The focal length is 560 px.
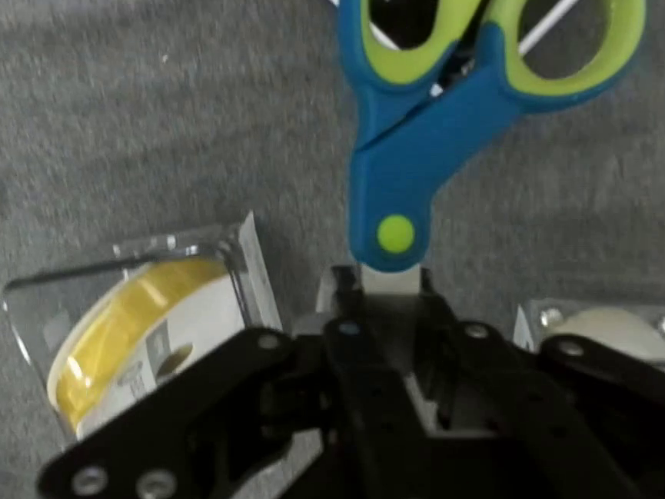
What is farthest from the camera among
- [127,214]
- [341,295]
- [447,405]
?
[127,214]

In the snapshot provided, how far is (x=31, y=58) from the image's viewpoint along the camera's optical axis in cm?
25.6

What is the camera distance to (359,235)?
14.2 centimetres

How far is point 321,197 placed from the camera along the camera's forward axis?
0.270 metres

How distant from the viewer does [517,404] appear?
9.9cm

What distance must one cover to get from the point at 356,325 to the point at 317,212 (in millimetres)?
149

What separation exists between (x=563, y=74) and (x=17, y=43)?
24.5 centimetres

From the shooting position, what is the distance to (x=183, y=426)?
0.302ft

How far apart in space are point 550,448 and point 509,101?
3.06 inches

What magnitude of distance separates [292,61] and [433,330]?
156mm

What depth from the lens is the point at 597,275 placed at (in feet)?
0.897

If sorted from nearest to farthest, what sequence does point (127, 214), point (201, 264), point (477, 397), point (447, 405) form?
point (477, 397)
point (447, 405)
point (201, 264)
point (127, 214)

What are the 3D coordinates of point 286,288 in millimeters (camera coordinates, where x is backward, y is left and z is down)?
(-289, 24, 20)

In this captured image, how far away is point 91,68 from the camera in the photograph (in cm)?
25.6

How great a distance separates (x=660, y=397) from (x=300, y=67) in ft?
0.626

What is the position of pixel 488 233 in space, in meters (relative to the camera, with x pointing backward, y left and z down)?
(-0.270, -0.072, -0.008)

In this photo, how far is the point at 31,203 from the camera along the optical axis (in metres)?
0.283

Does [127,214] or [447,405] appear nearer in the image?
[447,405]

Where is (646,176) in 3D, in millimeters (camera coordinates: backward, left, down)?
(-256, -134, -32)

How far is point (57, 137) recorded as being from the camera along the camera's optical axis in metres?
0.269

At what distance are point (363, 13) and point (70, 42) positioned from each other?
188 millimetres

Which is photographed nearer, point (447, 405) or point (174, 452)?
point (174, 452)

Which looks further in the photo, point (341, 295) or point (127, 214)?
point (127, 214)
